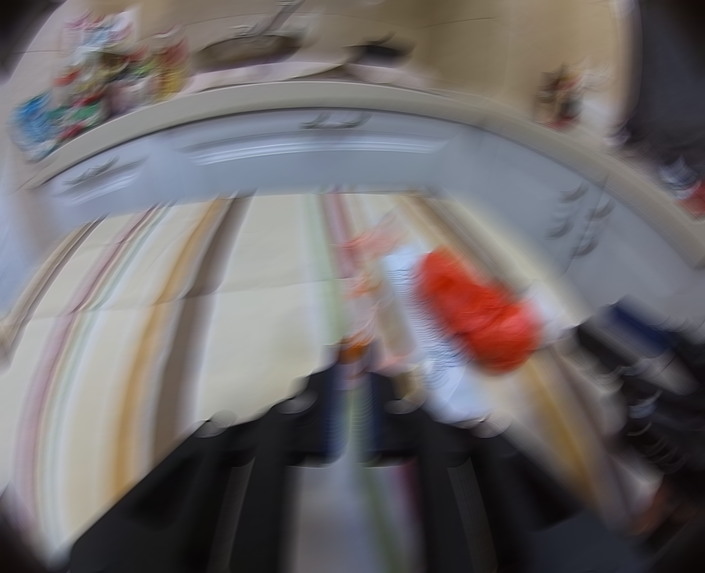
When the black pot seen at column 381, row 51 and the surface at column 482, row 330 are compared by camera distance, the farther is the black pot seen at column 381, row 51.
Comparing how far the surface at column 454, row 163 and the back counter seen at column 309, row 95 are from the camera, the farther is the surface at column 454, row 163.
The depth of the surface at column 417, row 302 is 177 mm.
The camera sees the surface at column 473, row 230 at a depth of 323 mm.
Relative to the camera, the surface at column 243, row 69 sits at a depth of 489 mm.
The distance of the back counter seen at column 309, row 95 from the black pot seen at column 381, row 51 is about 422 mm.
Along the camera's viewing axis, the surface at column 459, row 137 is 634 mm out.
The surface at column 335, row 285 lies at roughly 224 mm from the camera.
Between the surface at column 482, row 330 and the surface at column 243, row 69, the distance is 758 mm.
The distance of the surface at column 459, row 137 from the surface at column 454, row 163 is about 82 mm.
